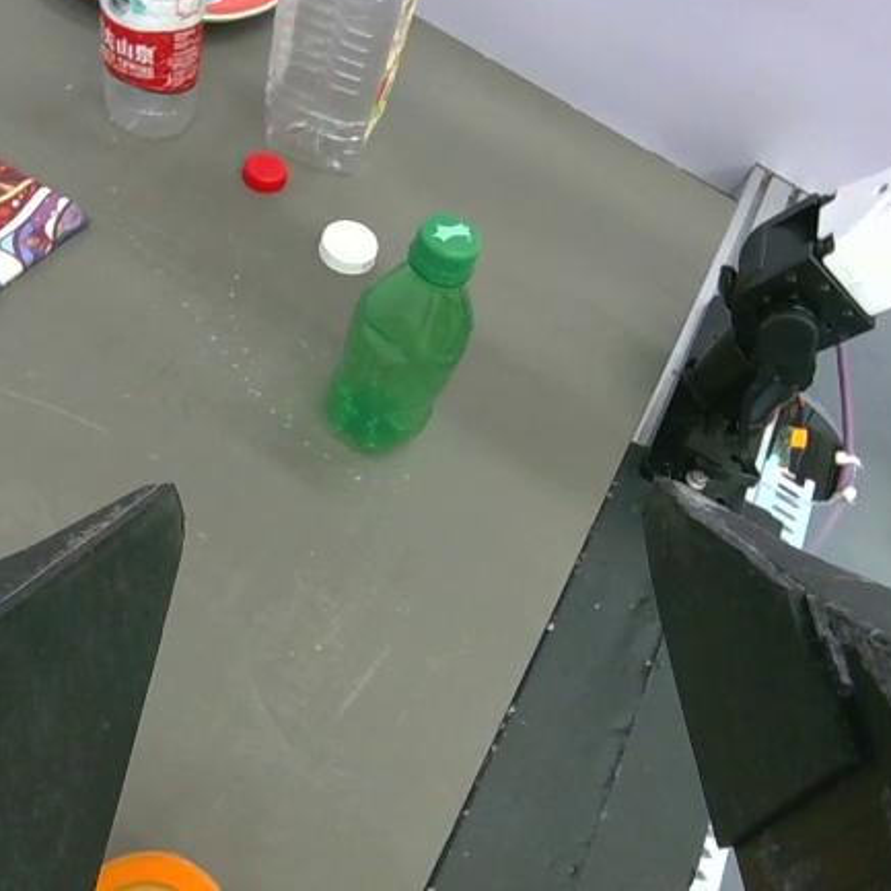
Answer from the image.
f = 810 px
How far does the green cap lie from the point of view of this shot? Measure in centimetres.
36.0 cm

To grasp the green cap, what opening width is needed? Measure in centimetres.
3.0 cm

